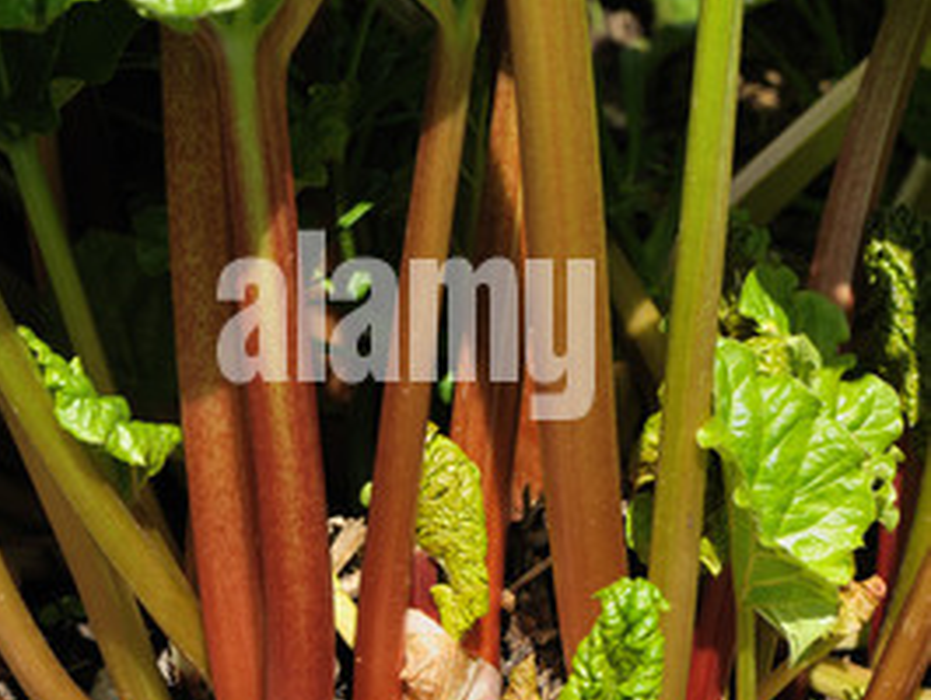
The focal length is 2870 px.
The green rhubarb stalk at (694, 316) — depth (cm)? No need to be exact. Digits only. 89
Tell me how far into the scene the young unfurling leaf at (799, 456) sits, measured from the camera. Give it in cm. No need to be exact. Digits only. 90
am i right that the red-streaked stem at (285, 470) is further from camera than the spot at (134, 316)
(Y/N) N.
